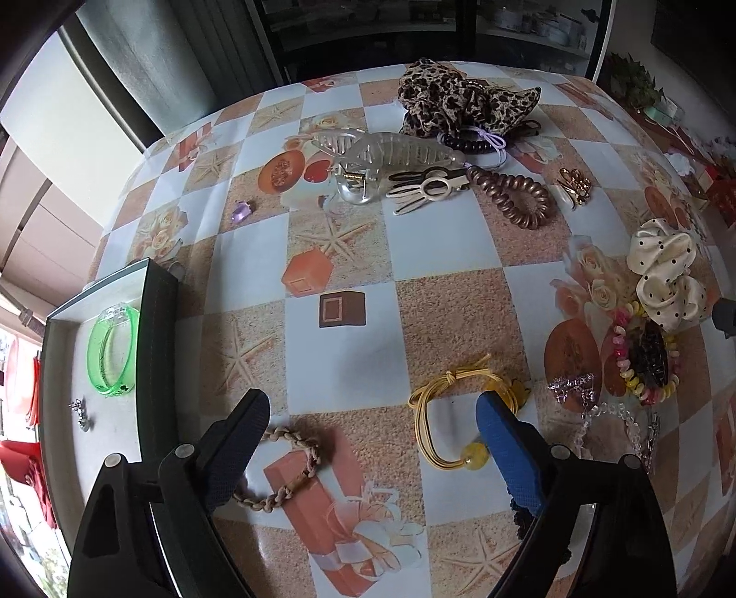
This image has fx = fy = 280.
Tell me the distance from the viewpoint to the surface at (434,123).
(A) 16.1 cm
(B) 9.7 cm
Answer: A
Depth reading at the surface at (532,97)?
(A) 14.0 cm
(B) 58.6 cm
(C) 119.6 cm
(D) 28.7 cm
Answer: A
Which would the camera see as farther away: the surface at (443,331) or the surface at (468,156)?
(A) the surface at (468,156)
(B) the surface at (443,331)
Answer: A
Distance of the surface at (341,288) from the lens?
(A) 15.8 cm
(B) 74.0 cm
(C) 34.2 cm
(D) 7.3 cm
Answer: A
